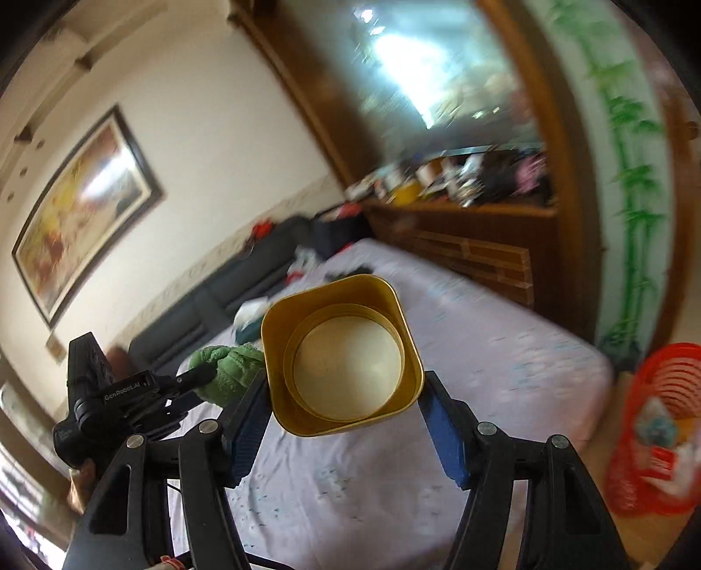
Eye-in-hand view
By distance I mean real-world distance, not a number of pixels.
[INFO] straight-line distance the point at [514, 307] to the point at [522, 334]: 2.8 inches.
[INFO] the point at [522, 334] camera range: 13.4 inches.
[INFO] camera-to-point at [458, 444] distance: 2.7 inches.
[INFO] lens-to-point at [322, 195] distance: 74.9 inches.
